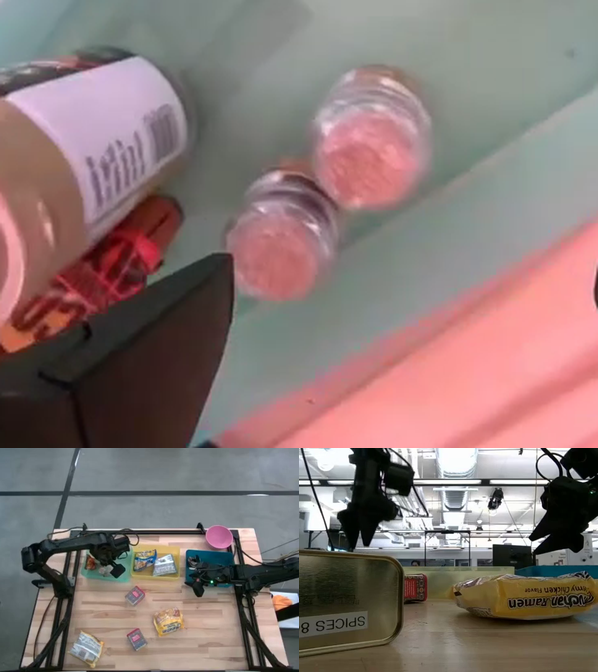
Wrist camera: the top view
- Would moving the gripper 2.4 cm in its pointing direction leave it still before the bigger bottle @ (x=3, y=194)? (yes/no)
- no
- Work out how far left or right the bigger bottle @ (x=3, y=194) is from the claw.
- 9.2 cm left
